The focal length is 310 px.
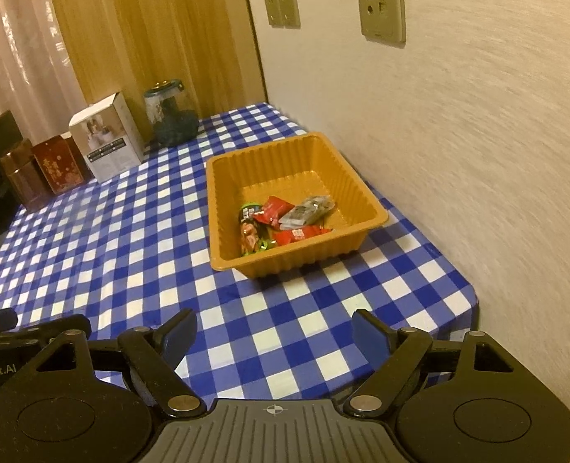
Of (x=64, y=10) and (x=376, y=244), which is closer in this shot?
(x=376, y=244)

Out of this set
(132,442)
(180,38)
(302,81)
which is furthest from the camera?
(180,38)

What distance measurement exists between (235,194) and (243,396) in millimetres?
354

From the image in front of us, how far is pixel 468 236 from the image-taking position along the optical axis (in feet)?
1.056

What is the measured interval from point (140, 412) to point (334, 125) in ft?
1.890

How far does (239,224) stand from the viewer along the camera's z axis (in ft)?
1.563

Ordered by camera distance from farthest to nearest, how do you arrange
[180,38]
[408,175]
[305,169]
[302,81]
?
1. [180,38]
2. [302,81]
3. [305,169]
4. [408,175]

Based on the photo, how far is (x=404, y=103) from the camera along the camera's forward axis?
1.144 ft

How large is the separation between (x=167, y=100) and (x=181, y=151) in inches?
5.38

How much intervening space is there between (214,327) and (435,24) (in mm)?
421

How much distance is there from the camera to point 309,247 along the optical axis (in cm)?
35.7

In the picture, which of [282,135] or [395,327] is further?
[282,135]

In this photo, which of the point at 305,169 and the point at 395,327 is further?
the point at 305,169

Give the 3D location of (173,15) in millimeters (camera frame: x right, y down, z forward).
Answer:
(-285, -571, 634)

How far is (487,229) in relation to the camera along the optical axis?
28.9 centimetres

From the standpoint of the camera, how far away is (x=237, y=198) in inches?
21.10

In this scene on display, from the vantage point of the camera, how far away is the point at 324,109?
575 millimetres

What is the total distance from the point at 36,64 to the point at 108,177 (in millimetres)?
1182

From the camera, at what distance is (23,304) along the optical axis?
16.47 inches

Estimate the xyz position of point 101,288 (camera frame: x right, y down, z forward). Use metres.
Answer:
(-0.295, 0.091, 0.432)

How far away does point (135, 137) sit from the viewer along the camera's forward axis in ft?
2.425

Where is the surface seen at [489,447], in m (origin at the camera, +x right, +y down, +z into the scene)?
(0.039, 0.039, 0.037)

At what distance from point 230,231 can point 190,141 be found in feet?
1.463
